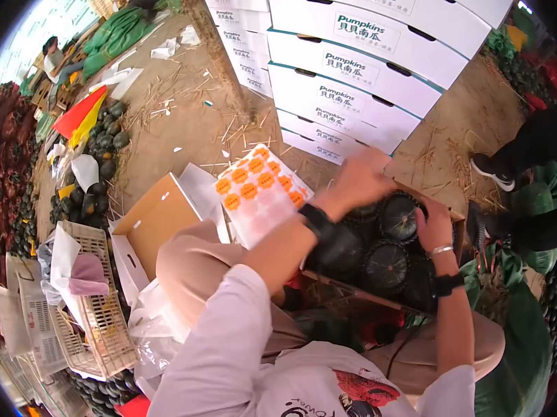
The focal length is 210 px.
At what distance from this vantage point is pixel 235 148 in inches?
30.40

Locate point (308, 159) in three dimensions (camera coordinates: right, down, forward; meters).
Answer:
(0.103, -0.169, 0.722)

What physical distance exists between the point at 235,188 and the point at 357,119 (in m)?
0.450

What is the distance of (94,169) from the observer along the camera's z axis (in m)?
0.723

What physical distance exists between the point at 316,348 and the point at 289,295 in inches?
8.96

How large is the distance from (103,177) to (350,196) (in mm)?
1118

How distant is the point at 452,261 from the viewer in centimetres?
26.9

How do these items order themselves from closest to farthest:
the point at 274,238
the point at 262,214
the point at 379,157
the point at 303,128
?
the point at 274,238
the point at 379,157
the point at 303,128
the point at 262,214

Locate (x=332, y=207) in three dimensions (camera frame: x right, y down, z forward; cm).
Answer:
(8.6, -0.2, 33.3)

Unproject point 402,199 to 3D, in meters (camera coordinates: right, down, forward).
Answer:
(0.283, -0.023, 0.428)

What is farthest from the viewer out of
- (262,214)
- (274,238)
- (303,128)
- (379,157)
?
(262,214)

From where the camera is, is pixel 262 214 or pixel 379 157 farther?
pixel 262 214

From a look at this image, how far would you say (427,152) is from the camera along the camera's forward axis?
27.48 inches

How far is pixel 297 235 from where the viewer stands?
1.056ft

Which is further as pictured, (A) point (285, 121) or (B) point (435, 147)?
(B) point (435, 147)

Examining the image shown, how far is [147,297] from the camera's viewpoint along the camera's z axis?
622mm

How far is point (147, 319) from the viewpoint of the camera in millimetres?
607

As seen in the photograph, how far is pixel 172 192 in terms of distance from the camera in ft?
2.585

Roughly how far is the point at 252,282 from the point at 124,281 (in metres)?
0.689

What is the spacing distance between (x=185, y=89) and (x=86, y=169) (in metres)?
0.658

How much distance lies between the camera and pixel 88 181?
685 mm

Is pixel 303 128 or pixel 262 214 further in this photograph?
pixel 262 214

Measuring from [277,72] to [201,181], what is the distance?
18.87 inches
